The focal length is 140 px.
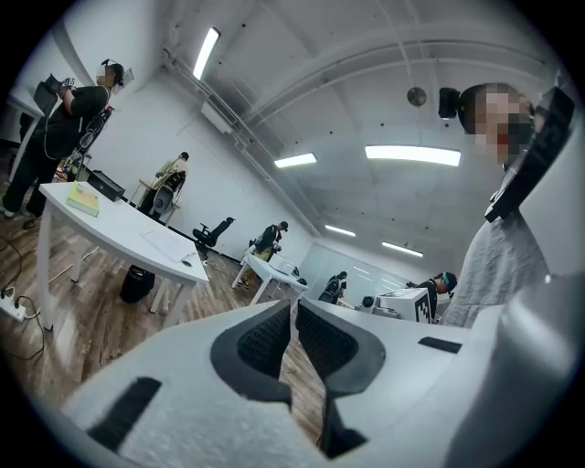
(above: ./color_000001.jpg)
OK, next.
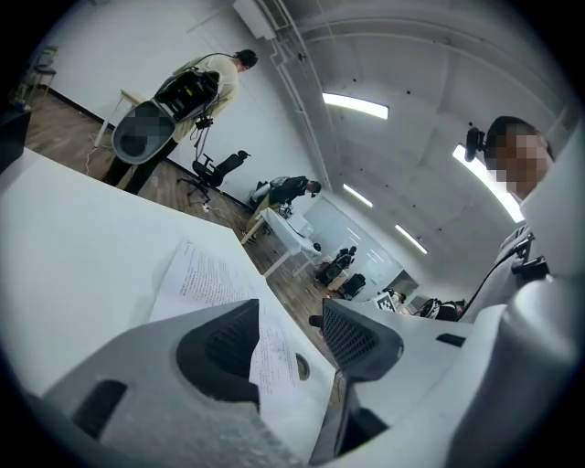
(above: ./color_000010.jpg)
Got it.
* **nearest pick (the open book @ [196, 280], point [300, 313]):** open book @ [196, 280]
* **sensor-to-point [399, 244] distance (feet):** 13.6
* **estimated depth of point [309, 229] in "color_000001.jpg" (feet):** 21.2
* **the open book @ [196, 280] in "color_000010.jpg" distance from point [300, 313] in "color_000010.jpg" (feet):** 6.7
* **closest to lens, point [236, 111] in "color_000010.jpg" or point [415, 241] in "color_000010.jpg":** point [236, 111] in "color_000010.jpg"
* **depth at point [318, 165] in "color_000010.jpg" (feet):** 15.3
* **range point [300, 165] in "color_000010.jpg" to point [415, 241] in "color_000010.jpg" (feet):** 13.7
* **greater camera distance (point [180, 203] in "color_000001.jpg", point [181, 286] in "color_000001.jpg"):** point [180, 203] in "color_000001.jpg"
